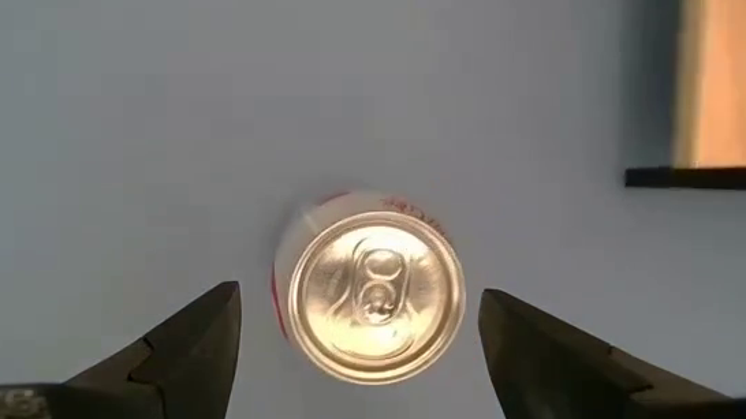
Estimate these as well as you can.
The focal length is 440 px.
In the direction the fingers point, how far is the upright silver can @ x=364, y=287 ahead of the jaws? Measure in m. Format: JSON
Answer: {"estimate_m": 0.022}
